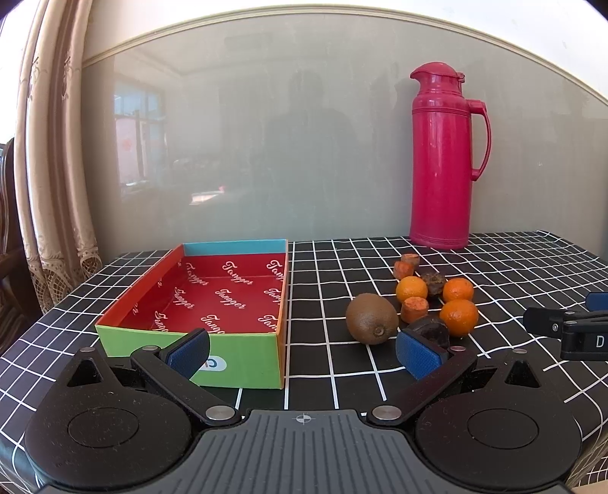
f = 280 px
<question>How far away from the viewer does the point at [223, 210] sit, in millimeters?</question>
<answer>603</answer>
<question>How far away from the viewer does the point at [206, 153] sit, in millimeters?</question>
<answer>560</answer>
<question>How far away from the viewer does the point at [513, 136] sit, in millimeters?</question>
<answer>537</answer>
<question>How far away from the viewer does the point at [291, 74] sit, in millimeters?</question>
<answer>505</answer>
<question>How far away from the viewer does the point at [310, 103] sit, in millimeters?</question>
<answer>528</answer>
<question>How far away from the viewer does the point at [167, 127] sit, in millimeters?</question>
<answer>534</answer>
